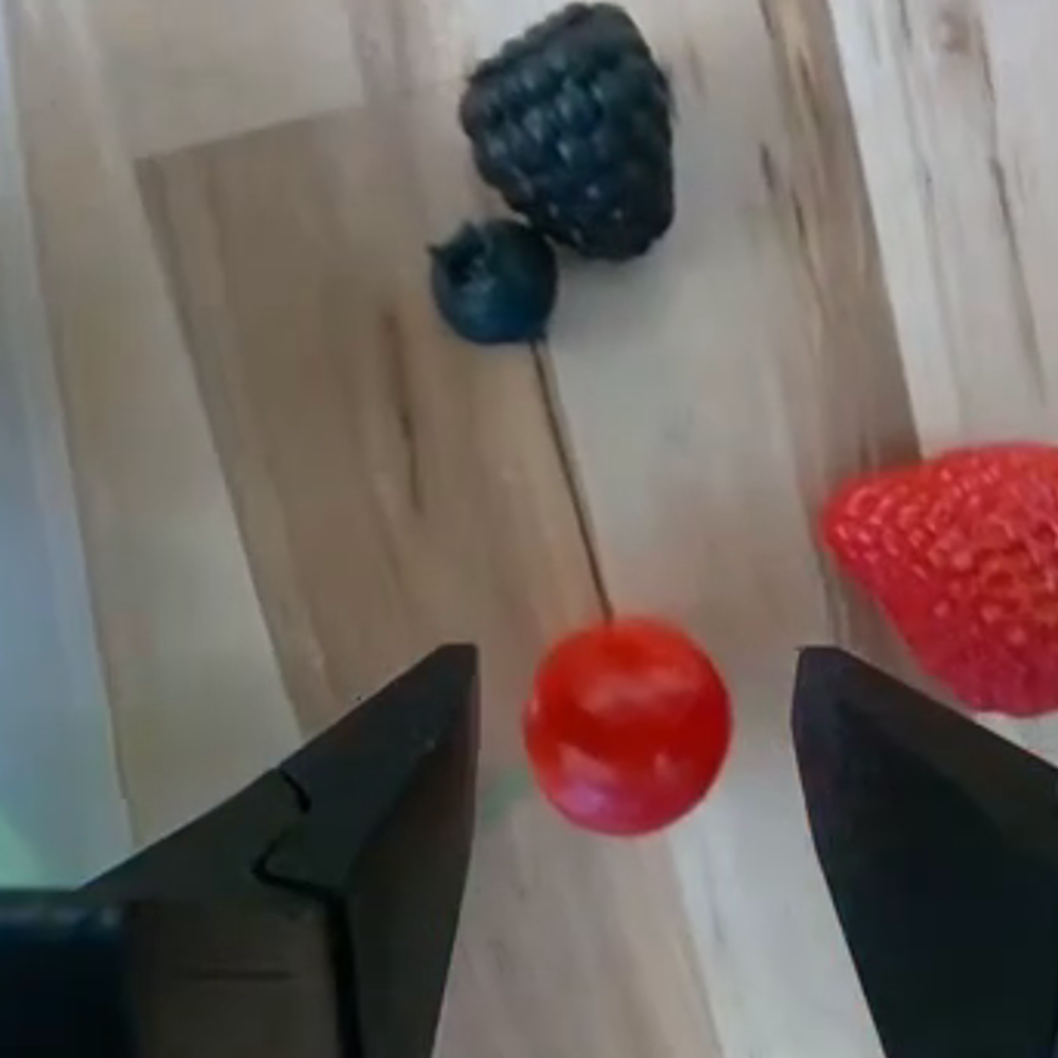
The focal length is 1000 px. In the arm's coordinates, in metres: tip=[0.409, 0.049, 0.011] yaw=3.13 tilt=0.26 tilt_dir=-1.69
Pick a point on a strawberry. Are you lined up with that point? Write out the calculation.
Strawberry: pixel (991, 572)
Where the gripper would land: (657, 697)
Gap right in the picture ≈ 0.035 m
Gap up in the picture ≈ 0.014 m
Picture right, in the arm's axes = (cos(yaw), sin(yaw)) = (cos(3.13), sin(3.13)) = (-1.000, 0.012)
Picture up, in the arm's axes = (-sin(yaw), cos(yaw)) = (-0.012, -1.000)
Move = gap right × picture right + gap up × picture up = 0.035 × (-1.000, 0.012) + 0.014 × (-0.012, -1.000) = (-0.035, -0.014) m
Goal = tip + move = (0.409, 0.049) + (-0.035, -0.014) = (0.374, 0.035) m
Distance to move = √((-0.035)² + (-0.014)²) = 0.038 m
Lined up (within 0.02 m)? 0.038 ≥ 0.02, so no
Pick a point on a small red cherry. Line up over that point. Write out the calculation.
Small red cherry: pixel (624, 726)
Where the gripper would land: (657, 697)
Gap right in the picture ≈ -0.004 m
Gap up in the picture ≈ -0.003 m
Picture right, in the arm's axes = (cos(yaw), sin(yaw)) = (cos(3.13), sin(3.13)) = (-1.000, 0.012)
Picture up, in the arm's axes = (-sin(yaw), cos(yaw)) = (-0.012, -1.000)
Move = gap right × picture right + gap up × picture up = -0.004 × (-1.000, 0.012) + (-0.003) × (-0.012, -1.000) = (0.004, 0.003) m
Goal = tip + move = (0.409, 0.049) + (0.004, 0.003) = (0.413, 0.052) m
Distance to move = √(0.004² + 0.003²) = 0.005 m
Lined up to begin with (within 0.02 m)? 0.005 < 0.02, so yes
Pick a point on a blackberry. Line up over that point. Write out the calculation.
Blackberry: pixel (572, 84)
Where the gripper would land: (657, 697)
Gap right in the picture ≈ -0.010 m
Gap up in the picture ≈ 0.065 m
Picture right, in the arm's axes = (cos(yaw), sin(yaw)) = (cos(3.13), sin(3.13)) = (-1.000, 0.012)
Picture up, in the arm's axes = (-sin(yaw), cos(yaw)) = (-0.012, -1.000)
Move = gap right × picture right + gap up × picture up = -0.010 × (-1.000, 0.012) + 0.065 × (-0.012, -1.000) = (0.009, -0.065) m
Goal = tip + move = (0.409, 0.049) + (0.009, -0.065) = (0.418, -0.016) m
Distance to move = √(0.009² + (-0.065)²) = 0.066 m
Lined up to begin with (within 0.02 m)? 0.066 ≥ 0.02, so no
